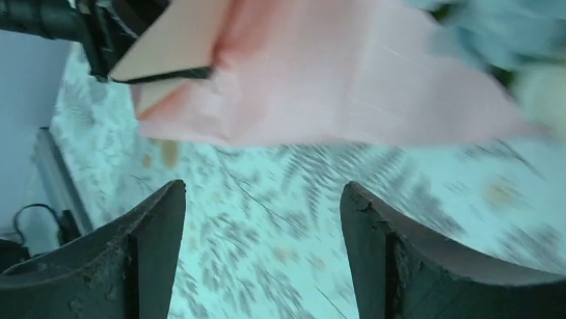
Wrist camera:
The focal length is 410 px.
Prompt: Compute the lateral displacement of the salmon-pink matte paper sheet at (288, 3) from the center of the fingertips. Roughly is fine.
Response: Right 2 centimeters

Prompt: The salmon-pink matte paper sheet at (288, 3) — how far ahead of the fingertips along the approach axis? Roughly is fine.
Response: 16 centimeters

